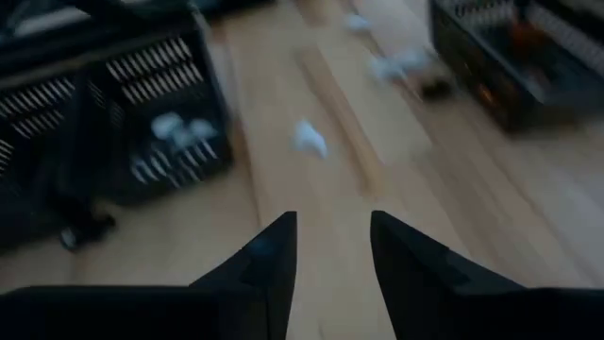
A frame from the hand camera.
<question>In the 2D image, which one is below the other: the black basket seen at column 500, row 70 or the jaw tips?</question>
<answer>the jaw tips</answer>
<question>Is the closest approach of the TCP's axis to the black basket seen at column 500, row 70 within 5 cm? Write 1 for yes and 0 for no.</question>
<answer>0</answer>
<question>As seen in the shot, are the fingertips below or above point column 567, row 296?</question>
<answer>above</answer>
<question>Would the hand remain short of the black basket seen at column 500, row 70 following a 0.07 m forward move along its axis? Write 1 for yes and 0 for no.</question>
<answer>1</answer>
